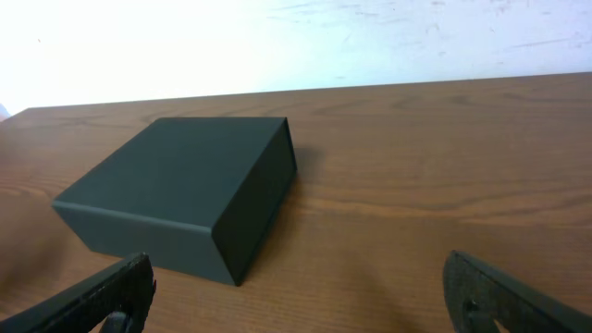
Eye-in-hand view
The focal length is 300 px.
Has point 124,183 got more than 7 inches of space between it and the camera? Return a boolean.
True
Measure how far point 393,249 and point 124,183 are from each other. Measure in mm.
278
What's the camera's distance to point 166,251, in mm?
283
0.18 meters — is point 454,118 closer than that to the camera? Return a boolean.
False
